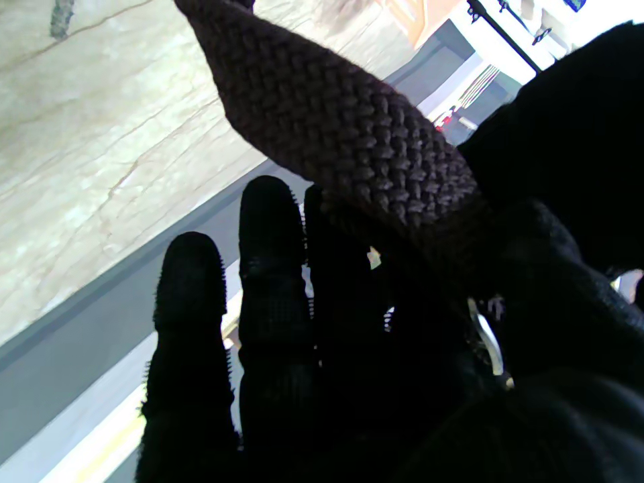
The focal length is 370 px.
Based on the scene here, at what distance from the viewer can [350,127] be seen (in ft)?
0.271

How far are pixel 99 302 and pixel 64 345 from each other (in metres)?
0.049

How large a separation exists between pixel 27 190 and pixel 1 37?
106 mm

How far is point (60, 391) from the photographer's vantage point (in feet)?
1.160

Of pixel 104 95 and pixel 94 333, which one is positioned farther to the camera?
pixel 94 333

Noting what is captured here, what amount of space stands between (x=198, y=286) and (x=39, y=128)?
0.167 metres

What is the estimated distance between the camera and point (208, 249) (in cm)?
10.9

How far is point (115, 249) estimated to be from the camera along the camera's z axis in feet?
1.299

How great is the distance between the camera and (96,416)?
0.349 m

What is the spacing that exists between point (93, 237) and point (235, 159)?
180 millimetres

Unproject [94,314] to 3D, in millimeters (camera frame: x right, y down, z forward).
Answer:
(-231, 75, 396)

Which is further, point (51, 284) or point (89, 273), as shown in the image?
point (89, 273)

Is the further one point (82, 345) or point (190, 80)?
point (82, 345)

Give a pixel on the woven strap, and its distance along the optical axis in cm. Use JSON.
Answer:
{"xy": [342, 115], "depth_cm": 8.2}

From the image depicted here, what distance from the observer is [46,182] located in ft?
0.781

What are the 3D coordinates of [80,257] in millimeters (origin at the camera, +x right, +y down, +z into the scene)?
(-216, 15, 350)

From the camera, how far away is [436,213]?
0.085 metres

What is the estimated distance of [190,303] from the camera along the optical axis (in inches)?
3.97
